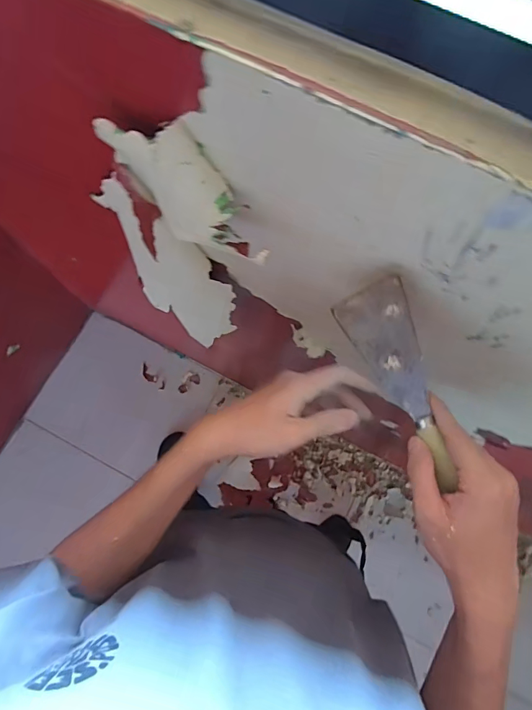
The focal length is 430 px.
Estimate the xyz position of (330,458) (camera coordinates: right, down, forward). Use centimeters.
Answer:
(22.6, 36.3, 149.6)

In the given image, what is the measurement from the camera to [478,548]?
308 mm

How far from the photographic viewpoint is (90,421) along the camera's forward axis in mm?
1558

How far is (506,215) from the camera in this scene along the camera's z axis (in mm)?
247

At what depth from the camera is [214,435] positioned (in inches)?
14.65

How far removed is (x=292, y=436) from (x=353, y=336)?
0.343 feet

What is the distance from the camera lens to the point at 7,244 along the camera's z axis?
126.4 centimetres

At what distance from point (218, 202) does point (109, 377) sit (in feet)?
4.357

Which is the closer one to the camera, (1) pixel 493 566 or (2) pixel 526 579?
(1) pixel 493 566

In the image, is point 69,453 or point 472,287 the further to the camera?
point 69,453

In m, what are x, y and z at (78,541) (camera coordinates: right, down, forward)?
(-0.172, 0.171, 0.390)

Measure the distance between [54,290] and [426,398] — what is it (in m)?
1.453

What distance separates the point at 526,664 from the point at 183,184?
71.01 inches

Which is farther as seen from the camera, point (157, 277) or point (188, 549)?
point (157, 277)

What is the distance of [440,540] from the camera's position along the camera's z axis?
320 mm

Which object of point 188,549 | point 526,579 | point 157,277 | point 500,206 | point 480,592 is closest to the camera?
point 500,206

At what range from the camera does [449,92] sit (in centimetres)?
23.6

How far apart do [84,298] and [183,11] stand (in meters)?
1.521

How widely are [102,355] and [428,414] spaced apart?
1.395 meters

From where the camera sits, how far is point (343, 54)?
24.0cm

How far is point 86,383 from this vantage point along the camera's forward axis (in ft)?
5.039

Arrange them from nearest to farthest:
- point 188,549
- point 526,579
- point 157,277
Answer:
point 188,549 < point 157,277 < point 526,579

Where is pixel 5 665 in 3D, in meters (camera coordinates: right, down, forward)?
(-0.146, 0.175, 0.239)
